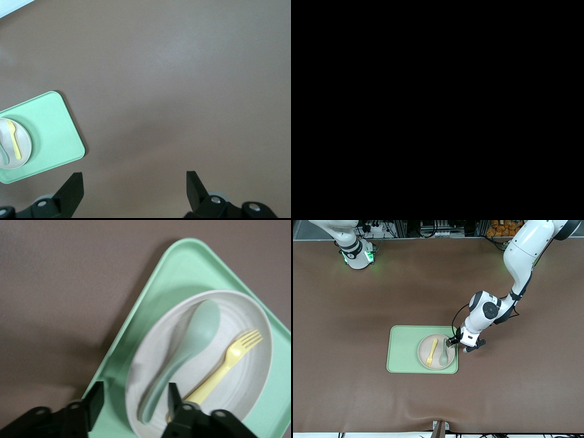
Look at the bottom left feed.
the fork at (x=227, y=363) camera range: 217 millimetres
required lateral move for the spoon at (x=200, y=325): right
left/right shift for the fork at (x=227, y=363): 110 millimetres right
